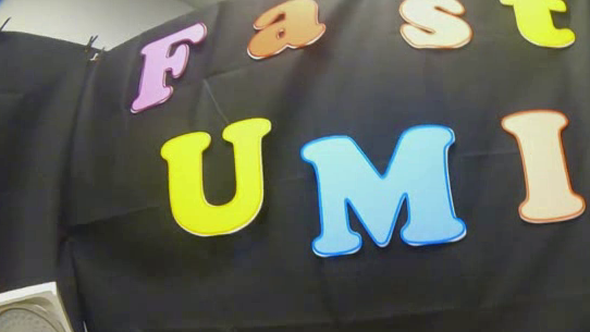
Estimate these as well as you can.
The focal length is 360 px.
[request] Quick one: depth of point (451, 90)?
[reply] 79.7 centimetres
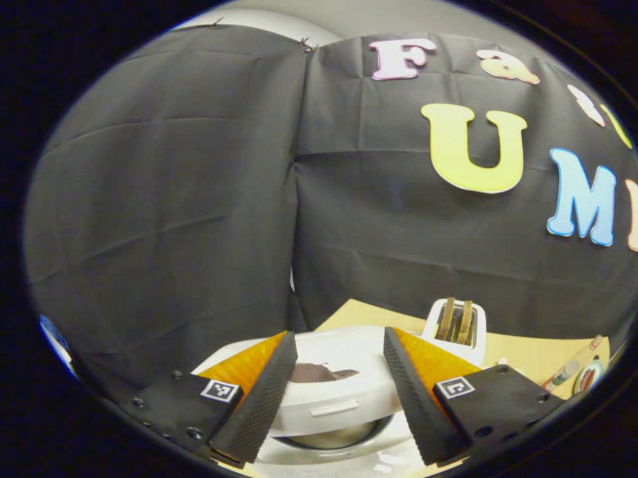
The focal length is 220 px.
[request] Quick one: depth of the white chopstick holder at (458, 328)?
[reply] 31.8 centimetres
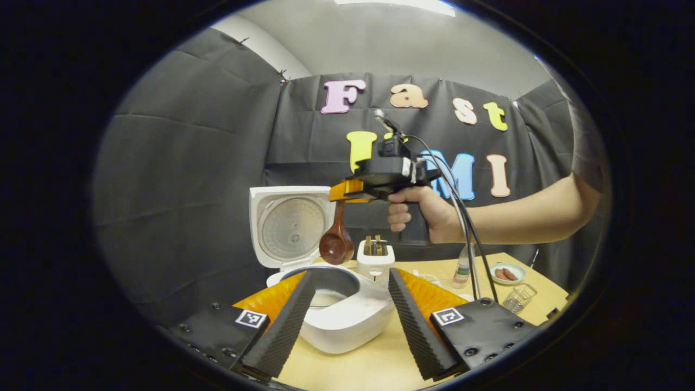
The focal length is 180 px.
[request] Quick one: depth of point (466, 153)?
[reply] 85.5 centimetres
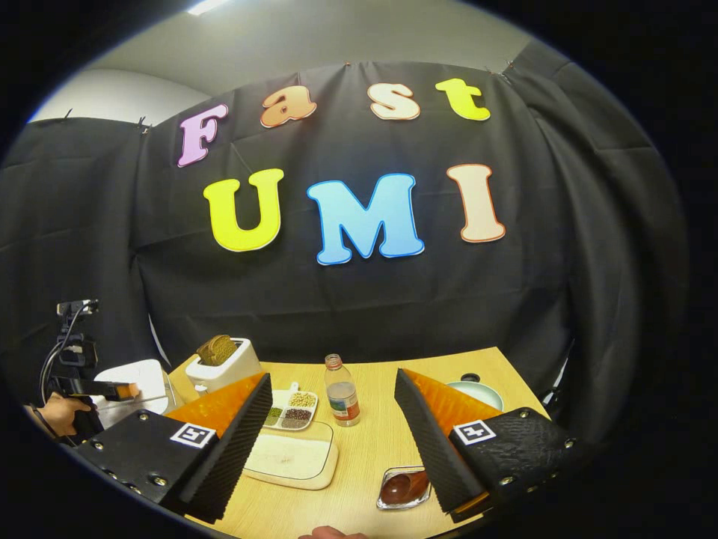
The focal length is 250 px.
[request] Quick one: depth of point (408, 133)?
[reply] 72.6 centimetres
